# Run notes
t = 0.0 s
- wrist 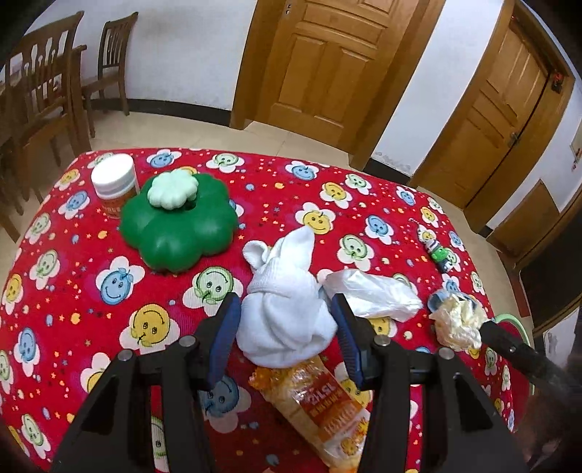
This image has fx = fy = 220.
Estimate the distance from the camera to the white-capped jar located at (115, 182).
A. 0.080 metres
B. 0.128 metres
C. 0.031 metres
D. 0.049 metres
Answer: B. 0.128 metres
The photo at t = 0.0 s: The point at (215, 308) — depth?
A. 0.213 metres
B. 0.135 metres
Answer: B. 0.135 metres
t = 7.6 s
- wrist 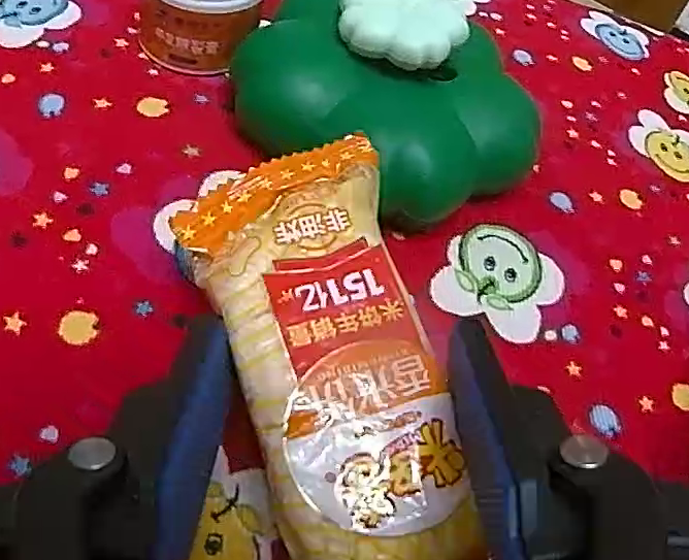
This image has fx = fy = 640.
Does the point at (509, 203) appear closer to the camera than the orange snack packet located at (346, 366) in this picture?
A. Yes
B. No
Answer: B. No
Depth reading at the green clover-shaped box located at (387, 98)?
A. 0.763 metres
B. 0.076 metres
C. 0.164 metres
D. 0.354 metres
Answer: C. 0.164 metres
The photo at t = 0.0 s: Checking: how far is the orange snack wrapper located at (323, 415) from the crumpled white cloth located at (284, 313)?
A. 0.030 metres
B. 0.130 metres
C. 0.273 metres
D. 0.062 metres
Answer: D. 0.062 metres
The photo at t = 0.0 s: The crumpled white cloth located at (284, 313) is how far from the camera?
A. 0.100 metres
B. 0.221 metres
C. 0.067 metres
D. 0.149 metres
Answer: A. 0.100 metres
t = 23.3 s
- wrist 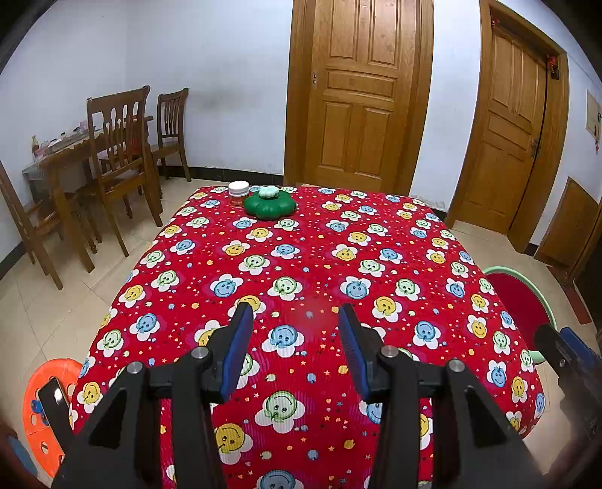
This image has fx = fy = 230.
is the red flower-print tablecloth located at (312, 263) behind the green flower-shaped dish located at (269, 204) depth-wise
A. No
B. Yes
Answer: A. No
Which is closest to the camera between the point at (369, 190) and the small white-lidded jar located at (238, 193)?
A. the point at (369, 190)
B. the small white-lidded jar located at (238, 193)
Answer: B. the small white-lidded jar located at (238, 193)
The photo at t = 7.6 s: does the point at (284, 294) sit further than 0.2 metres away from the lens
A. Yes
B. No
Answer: B. No
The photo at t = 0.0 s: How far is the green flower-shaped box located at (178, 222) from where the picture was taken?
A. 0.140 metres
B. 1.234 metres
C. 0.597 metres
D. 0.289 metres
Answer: A. 0.140 metres
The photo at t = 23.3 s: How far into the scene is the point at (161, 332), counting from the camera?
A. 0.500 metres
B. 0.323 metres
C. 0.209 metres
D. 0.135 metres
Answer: C. 0.209 metres
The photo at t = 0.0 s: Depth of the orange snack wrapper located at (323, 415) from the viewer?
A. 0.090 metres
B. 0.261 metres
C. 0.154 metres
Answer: A. 0.090 metres
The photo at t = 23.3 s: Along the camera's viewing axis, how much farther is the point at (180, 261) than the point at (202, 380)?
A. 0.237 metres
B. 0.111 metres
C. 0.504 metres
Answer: A. 0.237 metres
